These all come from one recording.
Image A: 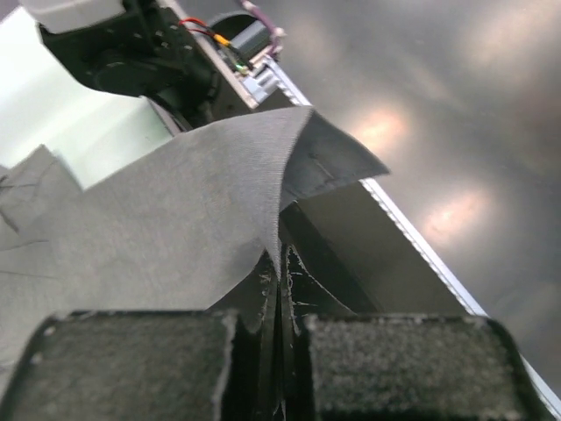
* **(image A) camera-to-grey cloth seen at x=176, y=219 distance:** 11.5 inches.
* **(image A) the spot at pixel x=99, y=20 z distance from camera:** 8.2 inches.
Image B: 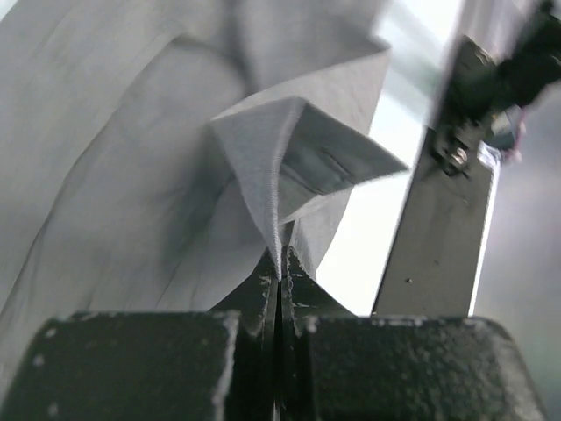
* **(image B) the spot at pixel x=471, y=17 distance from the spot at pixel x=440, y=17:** 2.7 inches.
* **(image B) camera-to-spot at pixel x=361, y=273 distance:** 12.9 inches.
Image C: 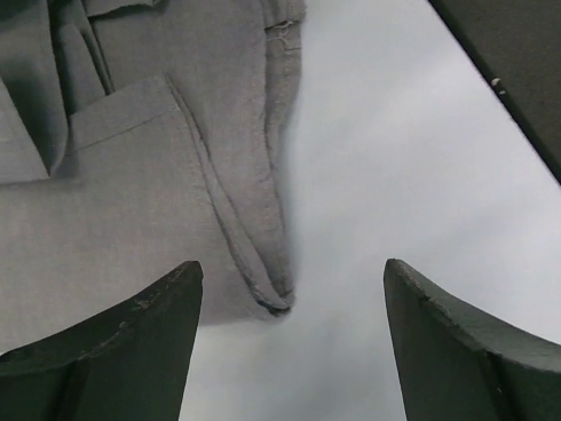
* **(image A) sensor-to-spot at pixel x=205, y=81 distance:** 12.5 inches.
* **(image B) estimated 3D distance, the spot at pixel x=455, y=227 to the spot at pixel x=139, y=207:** 13.3 inches.
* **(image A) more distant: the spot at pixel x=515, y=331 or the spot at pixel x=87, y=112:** The spot at pixel x=87, y=112.
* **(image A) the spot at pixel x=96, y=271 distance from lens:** 12.6 inches.
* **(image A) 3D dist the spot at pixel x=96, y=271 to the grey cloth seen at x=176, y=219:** 4.1 inches.
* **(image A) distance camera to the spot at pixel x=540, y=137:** 11.4 inches.
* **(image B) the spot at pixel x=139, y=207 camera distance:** 9.0 inches.
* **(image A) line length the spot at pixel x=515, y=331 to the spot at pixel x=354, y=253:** 5.5 inches.
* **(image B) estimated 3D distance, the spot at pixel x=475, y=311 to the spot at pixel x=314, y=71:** 12.4 inches.
